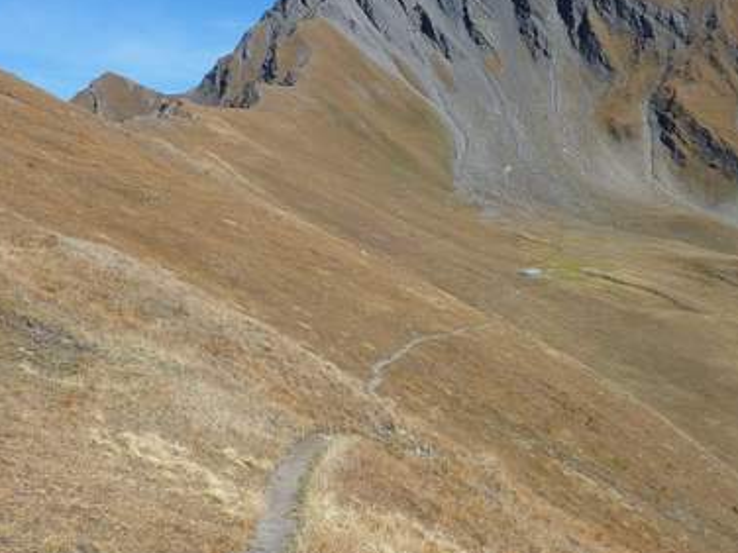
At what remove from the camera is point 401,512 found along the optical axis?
25752 millimetres

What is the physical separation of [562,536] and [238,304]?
823 inches

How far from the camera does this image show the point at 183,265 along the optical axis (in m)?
49.6

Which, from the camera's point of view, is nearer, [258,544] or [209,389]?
[258,544]

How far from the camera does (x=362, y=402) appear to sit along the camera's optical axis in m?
37.3

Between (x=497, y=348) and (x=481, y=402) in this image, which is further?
(x=497, y=348)

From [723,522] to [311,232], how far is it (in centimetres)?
3843

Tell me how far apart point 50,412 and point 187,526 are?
6851 mm

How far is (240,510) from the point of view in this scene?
20.9 metres

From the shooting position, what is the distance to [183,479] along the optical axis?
22.2 metres

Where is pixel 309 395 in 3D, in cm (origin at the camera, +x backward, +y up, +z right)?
(-3629, -447, -213)

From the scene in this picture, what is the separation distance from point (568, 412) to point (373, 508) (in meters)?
27.6

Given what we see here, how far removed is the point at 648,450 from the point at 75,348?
3181 centimetres

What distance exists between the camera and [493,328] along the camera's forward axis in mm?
62884

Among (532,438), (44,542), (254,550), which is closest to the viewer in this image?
(44,542)

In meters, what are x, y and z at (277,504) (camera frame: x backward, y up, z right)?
(-22.49, -5.30, -2.04)

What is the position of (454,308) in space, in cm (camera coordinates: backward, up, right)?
(-6602, -230, 602)

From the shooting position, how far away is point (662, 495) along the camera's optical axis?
1786 inches

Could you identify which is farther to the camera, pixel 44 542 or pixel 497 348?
pixel 497 348

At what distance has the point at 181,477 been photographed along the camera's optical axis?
2237 cm

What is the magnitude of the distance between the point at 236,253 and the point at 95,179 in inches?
407

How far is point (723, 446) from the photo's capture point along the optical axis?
62961 mm

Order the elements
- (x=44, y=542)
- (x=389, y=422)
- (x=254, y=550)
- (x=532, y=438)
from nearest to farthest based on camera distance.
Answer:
(x=44, y=542) → (x=254, y=550) → (x=389, y=422) → (x=532, y=438)
